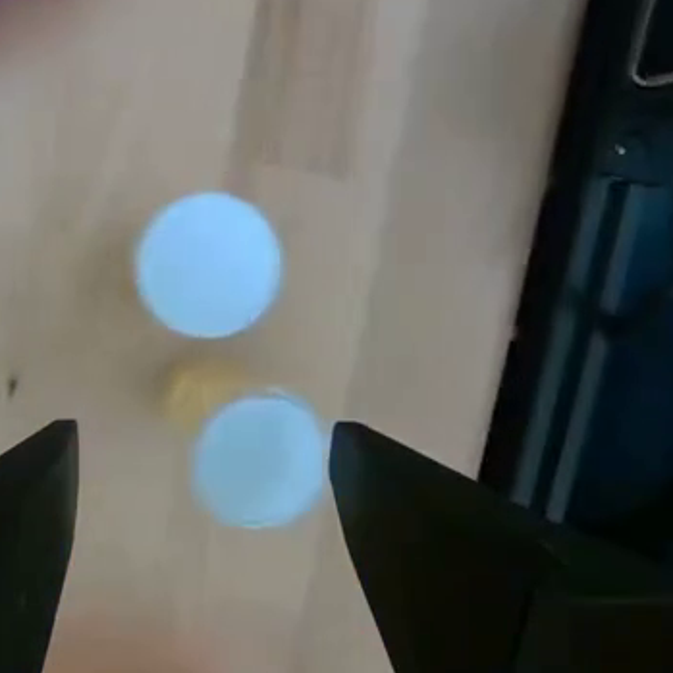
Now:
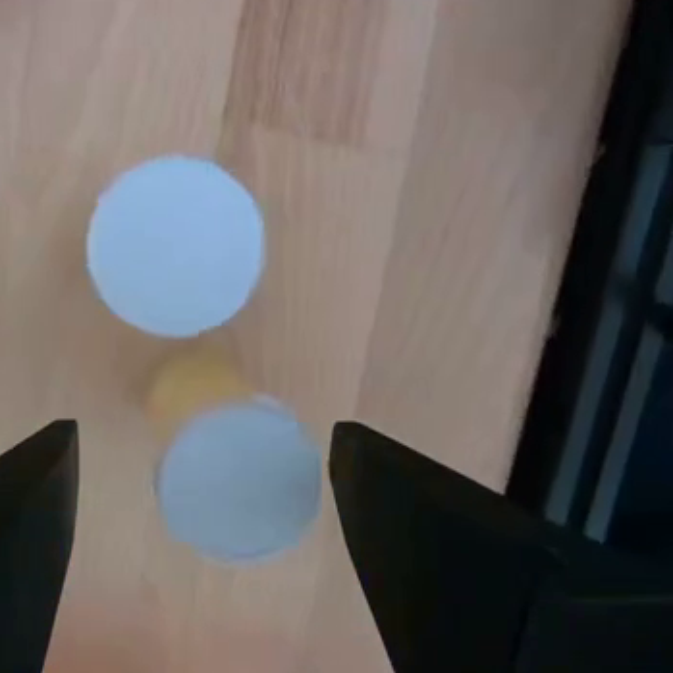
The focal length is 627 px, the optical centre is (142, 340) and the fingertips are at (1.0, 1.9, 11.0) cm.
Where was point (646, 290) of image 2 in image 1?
[593, 299]
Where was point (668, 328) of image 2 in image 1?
[612, 332]
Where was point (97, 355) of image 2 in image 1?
[122, 360]
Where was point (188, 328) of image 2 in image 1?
[218, 330]
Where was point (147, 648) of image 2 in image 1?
[157, 636]
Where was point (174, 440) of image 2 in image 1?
[200, 433]
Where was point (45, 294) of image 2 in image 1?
[75, 306]
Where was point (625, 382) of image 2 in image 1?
[578, 378]
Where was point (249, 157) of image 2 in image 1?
[254, 188]
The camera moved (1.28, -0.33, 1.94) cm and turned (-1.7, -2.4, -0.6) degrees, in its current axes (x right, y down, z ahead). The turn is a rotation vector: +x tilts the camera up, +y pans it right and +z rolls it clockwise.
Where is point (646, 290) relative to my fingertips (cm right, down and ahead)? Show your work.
Same point in image 1: (593, 299)
Lens distortion: small
Without the rotation = (593, 299) rotated by (1.7, 2.4, 0.6) degrees = (636, 284)
Parallax in x = 636 − 646 = -10 px
Pixels from centre = 636 − 142 = 494 px
Depth = (focal length × move right − pixels from centre × move ahead) / parallax = (627 × 1.28 − 494 × 1.94) / (-10) = (802.56 − 958.36) / (-10) = -155.8 / (-10) = 15.6 cm
Right of the camera ≈ 12.8 cm
Down from the camera ≈ -1.3 cm
From the fingertips = (right, down, depth) − fingertips = (12.8, -1.3, 15.6) − (1.0, 1.9, 11.0) = (11.8, -3.2, 4.6) cm
Between the fingers? no
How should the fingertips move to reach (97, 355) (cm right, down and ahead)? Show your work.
Same point in image 1: (122, 360)
Lens distortion: small
Without the rotation = (122, 360) rotated by (1.7, 2.4, 0.6) degrees = (148, 341)
Parallax in x = 148 − 97 = 51 px
Pixels from centre = 148 − 142 = 6 px
Depth = (focal length × move right − pixels from centre × move ahead) / parallax = (627 × 1.28 − 6 × 1.94) / 51 = (802.56 − 11.64) / 51 = 790.92 / 51 = 15.5 cm
Right of the camera = (x − centre x) × depth / focal length = (97 − 142) × 15.5 / 627 = -1.1 cm
Down from the camera = (y − centre y) × depth / focal length = (355 − 340) × 15.5 / 627 = 0.4 cm
From the fingertips = (right, down, depth) − fingertips = (-1.1, 0.4, 15.5) − (1.0, 1.9, 11.0) = (-2.1, -1.5, 4.5) cm
Between the fingers? no
